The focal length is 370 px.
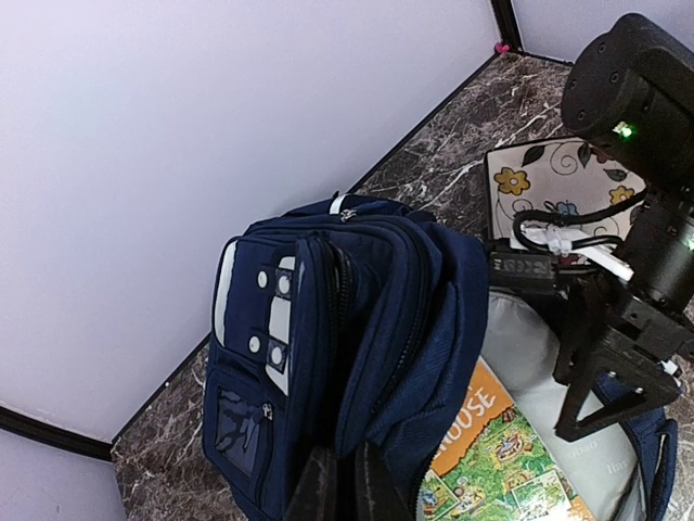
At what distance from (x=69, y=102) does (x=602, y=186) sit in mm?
652

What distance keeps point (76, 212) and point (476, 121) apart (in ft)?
1.998

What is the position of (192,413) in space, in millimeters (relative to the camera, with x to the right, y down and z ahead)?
(-227, 236, 520)

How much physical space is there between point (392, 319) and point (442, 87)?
64.0 centimetres

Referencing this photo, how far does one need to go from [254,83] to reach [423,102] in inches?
12.16

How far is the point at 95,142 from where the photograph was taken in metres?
0.379

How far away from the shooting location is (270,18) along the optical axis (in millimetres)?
414

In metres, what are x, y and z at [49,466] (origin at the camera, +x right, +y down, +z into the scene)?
(-0.526, 0.372, 0.464)

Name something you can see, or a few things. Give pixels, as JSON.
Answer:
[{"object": "navy backpack", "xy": [380, 315]}]

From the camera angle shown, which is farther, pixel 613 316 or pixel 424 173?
pixel 424 173

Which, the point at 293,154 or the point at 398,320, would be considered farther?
the point at 293,154

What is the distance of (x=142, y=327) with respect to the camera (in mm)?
536

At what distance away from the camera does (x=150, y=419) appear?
1.834 feet

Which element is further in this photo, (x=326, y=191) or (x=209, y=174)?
(x=326, y=191)

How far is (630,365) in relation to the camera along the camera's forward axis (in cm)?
14.5

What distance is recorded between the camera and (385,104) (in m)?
0.573

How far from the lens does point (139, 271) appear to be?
0.493 meters

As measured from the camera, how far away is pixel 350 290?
0.110 m
